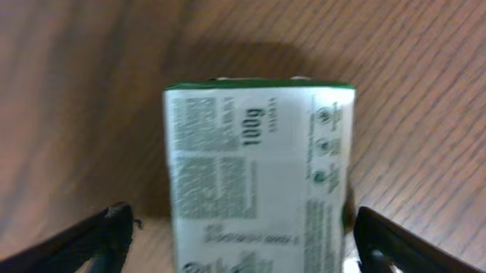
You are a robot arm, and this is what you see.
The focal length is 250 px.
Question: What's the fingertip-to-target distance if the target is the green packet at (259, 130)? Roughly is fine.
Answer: 5 cm

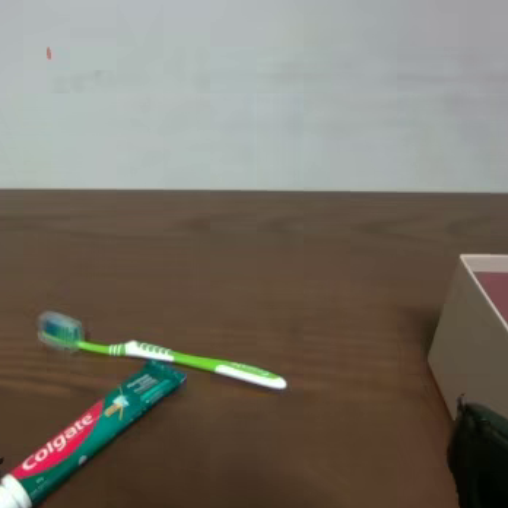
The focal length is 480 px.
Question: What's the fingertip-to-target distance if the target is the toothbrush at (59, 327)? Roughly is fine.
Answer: 29 cm

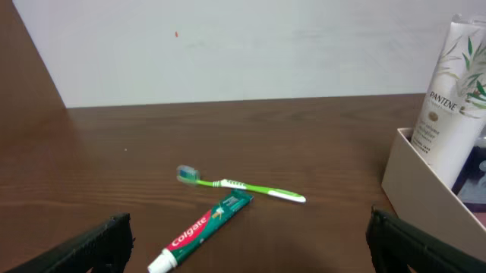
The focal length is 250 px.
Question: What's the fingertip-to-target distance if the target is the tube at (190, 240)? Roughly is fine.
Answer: 20 cm

